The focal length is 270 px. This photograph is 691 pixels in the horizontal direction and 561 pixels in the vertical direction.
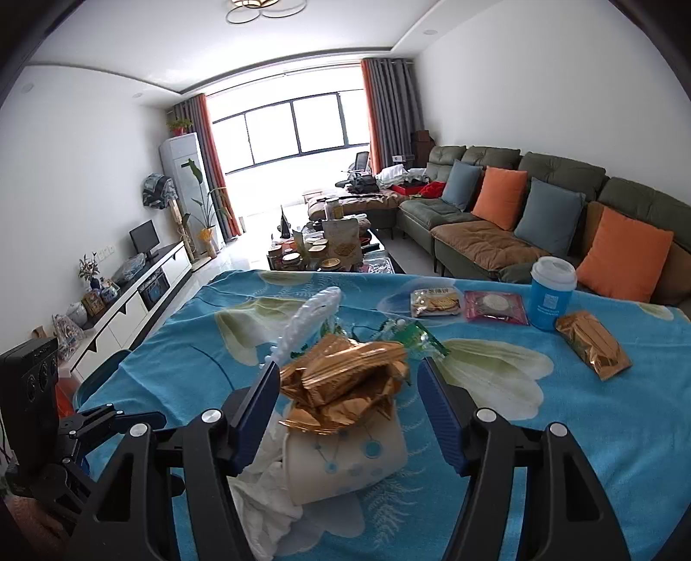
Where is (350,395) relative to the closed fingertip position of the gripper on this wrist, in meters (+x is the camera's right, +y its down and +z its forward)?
(0.001, 0.022, 0.024)

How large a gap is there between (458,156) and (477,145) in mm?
261

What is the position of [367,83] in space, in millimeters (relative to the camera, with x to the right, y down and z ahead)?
(252, -2792, 2596)

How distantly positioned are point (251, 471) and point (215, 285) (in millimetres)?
388

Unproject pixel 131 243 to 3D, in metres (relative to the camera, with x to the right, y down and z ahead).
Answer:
(-2.173, -0.555, 1.966)

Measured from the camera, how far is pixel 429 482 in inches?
5.81

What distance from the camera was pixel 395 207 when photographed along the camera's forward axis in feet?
7.235

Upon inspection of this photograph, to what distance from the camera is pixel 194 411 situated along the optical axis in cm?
22.2

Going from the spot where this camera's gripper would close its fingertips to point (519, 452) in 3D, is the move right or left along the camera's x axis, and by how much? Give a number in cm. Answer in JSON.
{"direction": "right", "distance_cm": 5.0}

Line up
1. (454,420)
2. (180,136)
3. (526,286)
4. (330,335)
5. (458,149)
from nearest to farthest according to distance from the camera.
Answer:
(454,420) < (330,335) < (526,286) < (458,149) < (180,136)

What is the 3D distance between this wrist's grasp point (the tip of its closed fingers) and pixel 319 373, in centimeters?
2.0

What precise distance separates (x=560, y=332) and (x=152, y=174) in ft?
11.624

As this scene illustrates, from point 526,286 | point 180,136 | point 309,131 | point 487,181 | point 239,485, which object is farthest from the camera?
point 309,131

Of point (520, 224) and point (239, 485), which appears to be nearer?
point (239, 485)

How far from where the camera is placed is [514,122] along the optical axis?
4.518ft

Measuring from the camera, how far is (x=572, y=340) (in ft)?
0.686

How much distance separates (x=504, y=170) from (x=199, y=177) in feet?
10.468

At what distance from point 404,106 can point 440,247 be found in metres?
2.577

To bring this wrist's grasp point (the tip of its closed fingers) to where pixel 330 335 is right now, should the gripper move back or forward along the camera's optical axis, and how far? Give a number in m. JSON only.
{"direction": "forward", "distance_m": 0.091}

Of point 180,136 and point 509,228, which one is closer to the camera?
point 509,228

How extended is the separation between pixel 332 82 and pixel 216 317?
4.529 metres

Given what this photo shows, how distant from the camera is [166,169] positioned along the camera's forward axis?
8.140ft

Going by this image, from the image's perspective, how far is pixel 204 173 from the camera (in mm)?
2828

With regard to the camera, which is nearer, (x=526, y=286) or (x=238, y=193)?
(x=526, y=286)

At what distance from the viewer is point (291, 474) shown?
131 millimetres

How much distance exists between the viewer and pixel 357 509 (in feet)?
0.455

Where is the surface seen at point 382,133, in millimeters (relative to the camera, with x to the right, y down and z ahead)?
(452, -2147, 2970)
